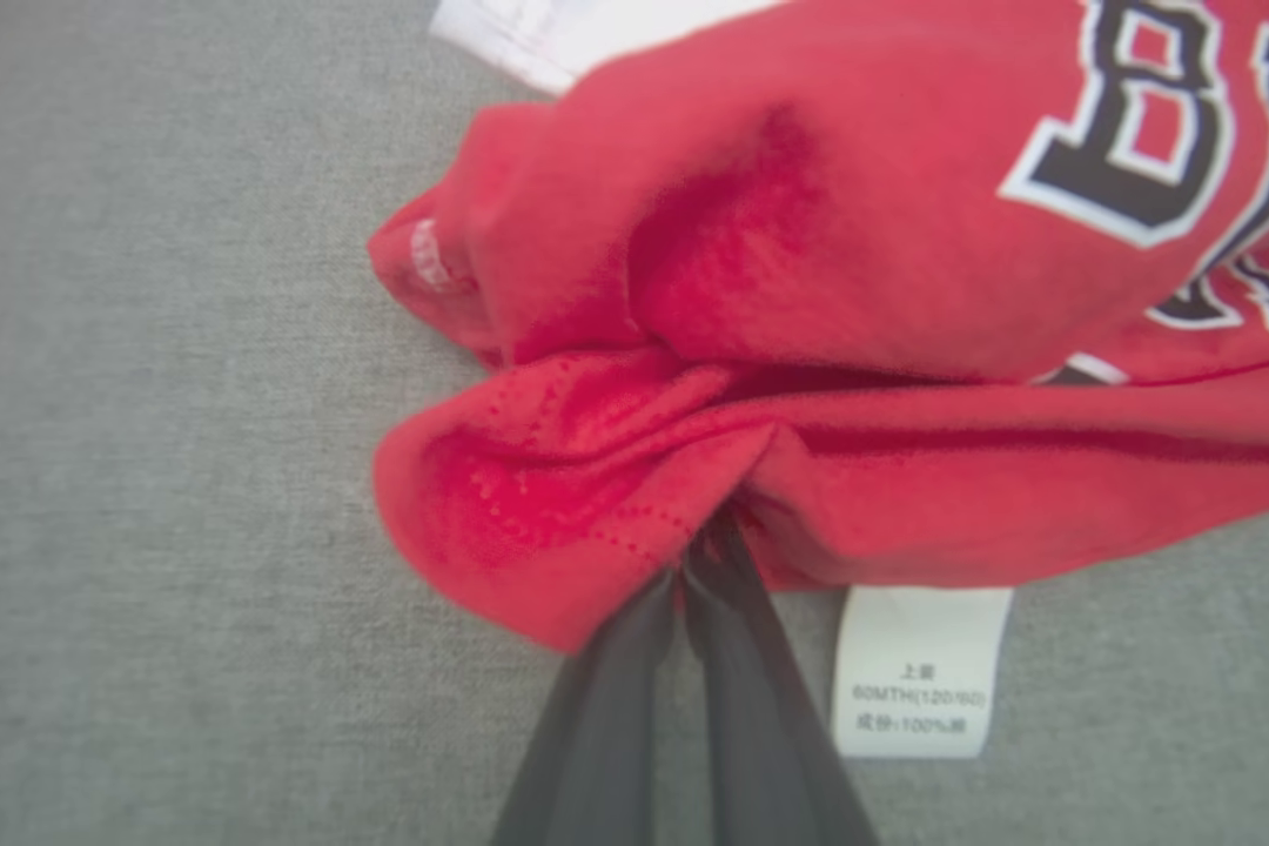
width of the white care label at pixel 919,632 (metres)? Tell me briefly. Answer: Maybe 0.028 m.
Of the two, the garment at pixel 951,277 and the white care label at pixel 919,632, which is closest to the camera? Tell me briefly. Answer: The garment is closer to the camera.
What distance is there between the white care label at pixel 919,632 and the garment at pixel 951,277 (metres)? Tell me briefly. Answer: Somewhere around 0.062 m.
